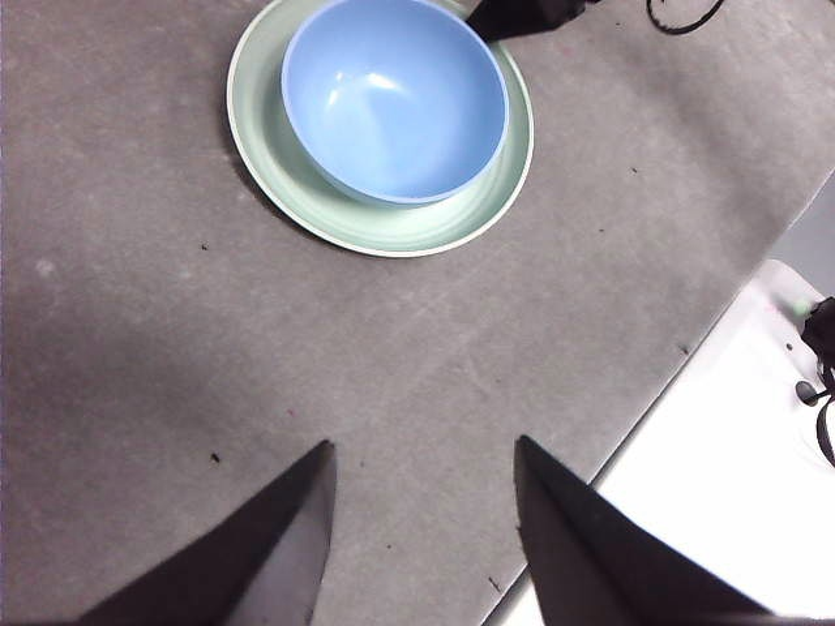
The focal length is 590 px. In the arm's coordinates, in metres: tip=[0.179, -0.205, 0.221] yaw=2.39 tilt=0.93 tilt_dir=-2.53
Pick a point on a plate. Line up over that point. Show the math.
Plate: at (393, 226)
Going straight down, the gripper lands at: (320, 580)
Offset right in the picture ~ 0.027 m
Offset up in the picture ~ 0.211 m
Picture right, in the arm's axes = (cos(yaw), sin(yaw)) = (cos(2.39), sin(2.39)) = (-0.731, 0.683)
Picture up, in the arm's axes = (-sin(yaw), cos(yaw)) = (-0.683, -0.731)
Move = offset right * picture right + offset up * picture up = 0.027 * (-0.731, 0.683) + 0.211 * (-0.683, -0.731) = (-0.164, -0.136) m
New position = tip + move = (0.179, -0.205) + (-0.164, -0.136) = (0.015, -0.341) m
Length of the move = sqrt((-0.164)**2 + (-0.136)**2) = 0.213 m
Lined up before the move (within 0.02 m)? 0.213 >= 0.02, so no
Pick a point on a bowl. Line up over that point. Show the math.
Bowl: at (394, 98)
Going straight down, the gripper lands at: (320, 580)
Offset right in the picture ~ 0.021 m
Offset up in the picture ~ 0.318 m
Picture right, in the arm's axes = (cos(yaw), sin(yaw)) = (cos(2.39), sin(2.39)) = (-0.731, 0.683)
Picture up, in the arm's axes = (-sin(yaw), cos(yaw)) = (-0.683, -0.731)
Move = offset right * picture right + offset up * picture up = 0.021 * (-0.731, 0.683) + 0.318 * (-0.683, -0.731) = (-0.233, -0.218) m
New position = tip + move = (0.179, -0.205) + (-0.233, -0.218) = (-0.054, -0.423) m
Length of the move = sqrt((-0.233)**2 + (-0.218)**2) = 0.319 m
Lined up before the move (within 0.02 m)? 0.319 >= 0.02, so no
